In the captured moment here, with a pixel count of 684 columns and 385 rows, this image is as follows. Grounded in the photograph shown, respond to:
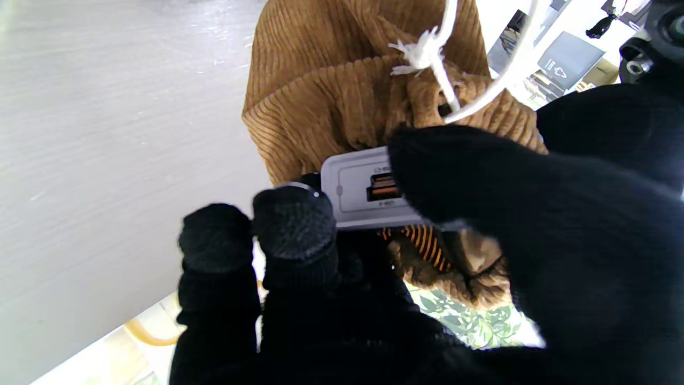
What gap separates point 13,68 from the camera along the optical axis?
144mm

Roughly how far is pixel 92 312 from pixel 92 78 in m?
0.302

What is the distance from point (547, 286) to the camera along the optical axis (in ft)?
0.182

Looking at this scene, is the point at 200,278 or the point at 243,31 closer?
the point at 200,278

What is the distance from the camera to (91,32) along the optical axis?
158 mm

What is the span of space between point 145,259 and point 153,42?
26.0 cm

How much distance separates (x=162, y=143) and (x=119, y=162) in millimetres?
34

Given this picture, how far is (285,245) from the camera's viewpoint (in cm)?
7.7

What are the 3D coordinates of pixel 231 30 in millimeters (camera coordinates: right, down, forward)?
(-88, -120, 219)

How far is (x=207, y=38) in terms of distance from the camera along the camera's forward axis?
20.9 centimetres

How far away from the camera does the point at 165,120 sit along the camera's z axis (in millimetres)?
231

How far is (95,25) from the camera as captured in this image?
0.157m

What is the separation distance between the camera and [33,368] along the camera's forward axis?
12.92 inches

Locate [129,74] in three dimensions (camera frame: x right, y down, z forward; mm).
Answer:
(-142, -75, 187)

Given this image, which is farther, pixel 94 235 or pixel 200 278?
pixel 94 235

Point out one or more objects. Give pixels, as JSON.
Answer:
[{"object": "bag", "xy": [342, 101]}]

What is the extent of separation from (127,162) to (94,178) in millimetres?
25

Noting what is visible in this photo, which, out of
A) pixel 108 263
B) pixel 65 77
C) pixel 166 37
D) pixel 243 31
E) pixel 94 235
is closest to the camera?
pixel 65 77
